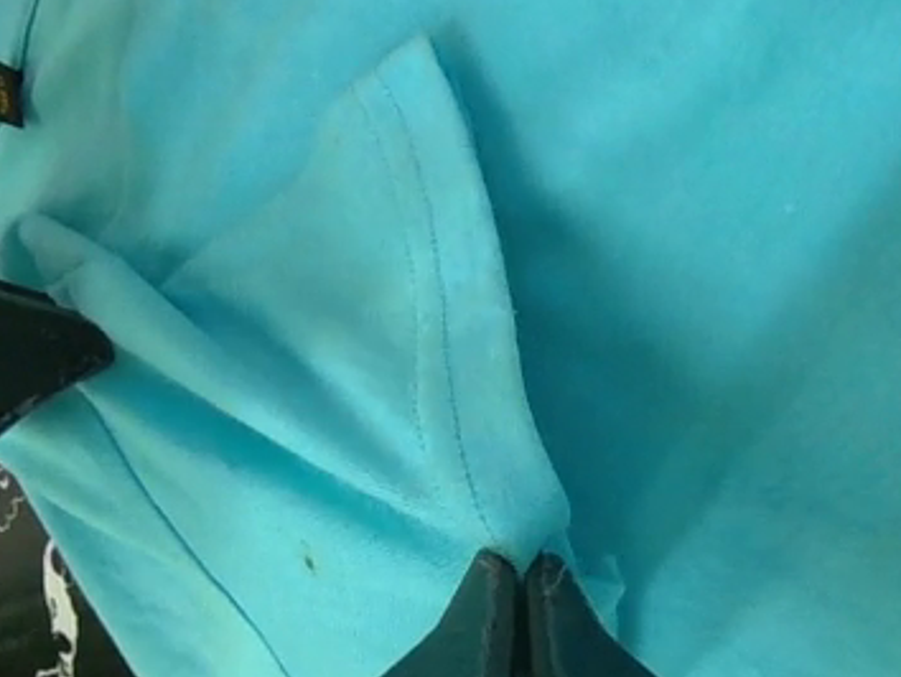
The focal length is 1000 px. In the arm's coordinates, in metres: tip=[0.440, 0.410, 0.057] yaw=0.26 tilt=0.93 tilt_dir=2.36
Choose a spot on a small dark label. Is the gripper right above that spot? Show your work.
Small dark label: pixel (3, 90)
Where the gripper would land: (646, 530)
Gap right in the picture ≈ -0.193 m
Gap up in the picture ≈ 0.104 m
Picture right, in the arm's axes = (cos(yaw), sin(yaw)) = (cos(0.26), sin(0.26)) = (0.966, 0.257)
Picture up, in the arm's axes = (-sin(yaw), cos(yaw)) = (-0.257, 0.966)
Move = gap right × picture right + gap up × picture up = -0.193 × (0.966, 0.257) + 0.104 × (-0.257, 0.966) = (-0.213, 0.051) m
New position = tip + move = (0.440, 0.410) + (-0.213, 0.051) = (0.227, 0.461) m
Length of the move = √((-0.213)² + 0.051²) = 0.219 m
Lined up (within 0.02 m)? 0.219 ≥ 0.02, so no
